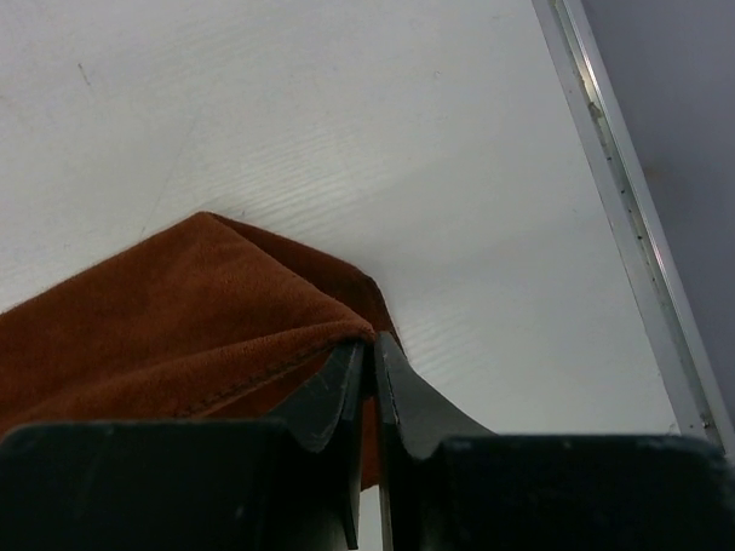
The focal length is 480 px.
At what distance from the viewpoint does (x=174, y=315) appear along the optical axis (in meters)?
0.21

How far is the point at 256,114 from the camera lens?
0.783ft

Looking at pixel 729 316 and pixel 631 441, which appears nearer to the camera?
pixel 631 441

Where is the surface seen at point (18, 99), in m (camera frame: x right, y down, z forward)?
(-0.164, -0.083, 0.226)

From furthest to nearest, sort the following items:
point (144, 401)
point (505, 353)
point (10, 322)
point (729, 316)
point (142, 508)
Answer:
point (729, 316), point (505, 353), point (10, 322), point (144, 401), point (142, 508)

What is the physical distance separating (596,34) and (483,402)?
0.748 ft

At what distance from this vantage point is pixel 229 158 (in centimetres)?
23.8

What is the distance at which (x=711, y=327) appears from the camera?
299 mm

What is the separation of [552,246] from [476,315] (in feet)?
0.19

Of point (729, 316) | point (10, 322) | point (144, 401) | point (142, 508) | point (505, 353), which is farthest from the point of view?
point (729, 316)

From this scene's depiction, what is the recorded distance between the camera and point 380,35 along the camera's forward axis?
0.800ft

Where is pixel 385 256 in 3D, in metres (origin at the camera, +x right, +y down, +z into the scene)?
(0.010, -0.010, 0.250)

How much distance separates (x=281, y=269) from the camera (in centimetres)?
20.9

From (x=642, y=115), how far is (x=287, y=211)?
0.22 meters

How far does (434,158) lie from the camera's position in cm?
25.0

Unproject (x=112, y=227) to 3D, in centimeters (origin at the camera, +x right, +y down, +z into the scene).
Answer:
(-12.5, -2.4, 23.3)

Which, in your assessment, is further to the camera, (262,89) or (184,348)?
(262,89)

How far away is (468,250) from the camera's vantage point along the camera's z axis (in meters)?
0.25

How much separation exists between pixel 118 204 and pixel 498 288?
0.652 ft

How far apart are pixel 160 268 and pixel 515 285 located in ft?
0.59

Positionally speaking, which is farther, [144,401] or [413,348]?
[413,348]

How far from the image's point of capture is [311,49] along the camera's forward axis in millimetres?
240

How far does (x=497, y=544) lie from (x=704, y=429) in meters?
0.35
